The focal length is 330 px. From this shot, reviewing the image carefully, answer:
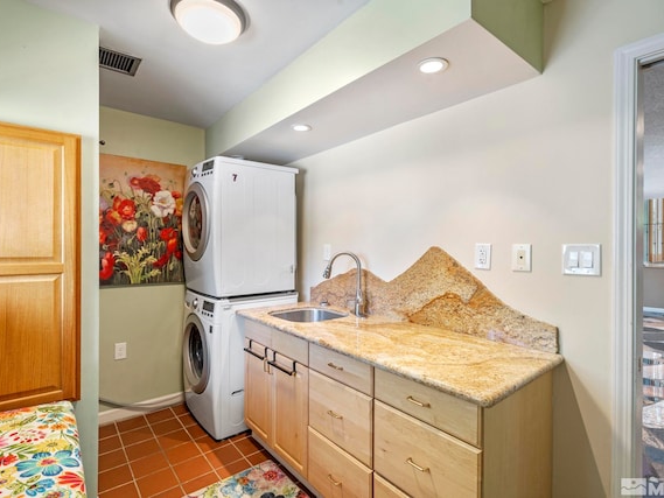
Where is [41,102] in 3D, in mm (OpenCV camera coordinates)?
(-1234, -624, 1360)

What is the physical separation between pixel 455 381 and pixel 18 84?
6.64 feet

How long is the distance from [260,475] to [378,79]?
2132 mm

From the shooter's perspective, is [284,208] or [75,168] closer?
[75,168]

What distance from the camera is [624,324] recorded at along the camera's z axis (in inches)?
48.1

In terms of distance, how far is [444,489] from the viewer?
109 cm

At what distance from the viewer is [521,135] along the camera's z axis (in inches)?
58.5

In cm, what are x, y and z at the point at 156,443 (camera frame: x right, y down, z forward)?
(-116, 129, 215)

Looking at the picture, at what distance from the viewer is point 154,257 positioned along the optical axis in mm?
2586

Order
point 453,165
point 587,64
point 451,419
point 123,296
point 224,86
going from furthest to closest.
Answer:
point 123,296 → point 224,86 → point 453,165 → point 587,64 → point 451,419

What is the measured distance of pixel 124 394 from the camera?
247 centimetres

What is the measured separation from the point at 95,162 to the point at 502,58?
1771 millimetres

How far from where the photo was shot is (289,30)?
60.9 inches

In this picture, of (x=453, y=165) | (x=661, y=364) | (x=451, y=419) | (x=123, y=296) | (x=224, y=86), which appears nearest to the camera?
(x=451, y=419)

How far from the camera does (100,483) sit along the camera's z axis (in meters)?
1.78

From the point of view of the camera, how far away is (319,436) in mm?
1589

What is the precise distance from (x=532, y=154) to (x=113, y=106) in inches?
106

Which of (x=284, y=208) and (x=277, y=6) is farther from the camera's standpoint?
(x=284, y=208)

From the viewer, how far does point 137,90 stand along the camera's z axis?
2112mm

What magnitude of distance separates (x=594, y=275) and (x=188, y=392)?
2.67 m

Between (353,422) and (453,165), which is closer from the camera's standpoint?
(353,422)

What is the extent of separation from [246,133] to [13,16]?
118cm

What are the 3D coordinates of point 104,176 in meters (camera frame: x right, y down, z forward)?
(-1.66, -0.53, 2.36)
